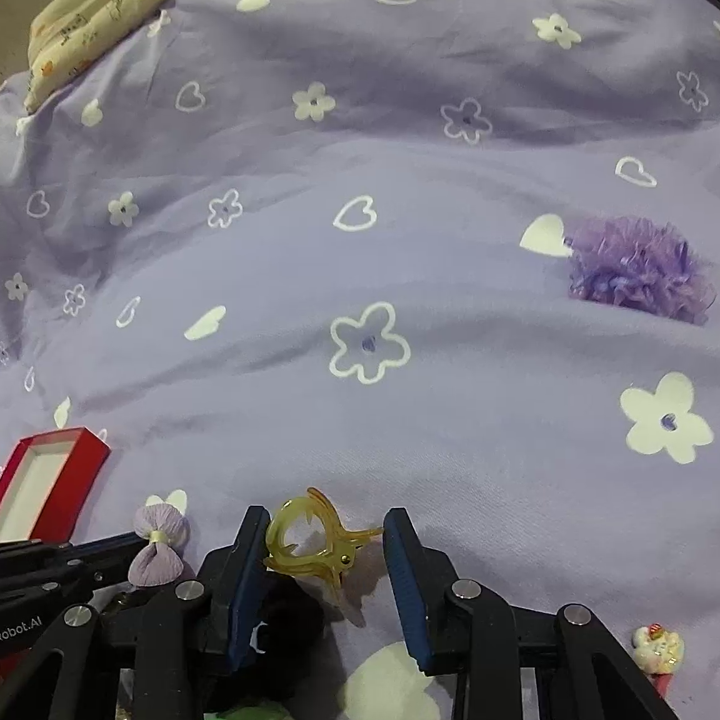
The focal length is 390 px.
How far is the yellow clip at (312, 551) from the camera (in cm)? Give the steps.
True size ≈ 2.5 cm
Edge pixels: (297, 577), (336, 511)
Apparent size = √((336 − 297)² + (577 − 511)²) = 77 px
Distance from the camera = focal length × true size / apparent size = 390 × 2.5 / 77 = 12.7 cm
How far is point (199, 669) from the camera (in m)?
0.063
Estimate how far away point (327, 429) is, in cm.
17.8
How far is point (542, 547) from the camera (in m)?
0.109
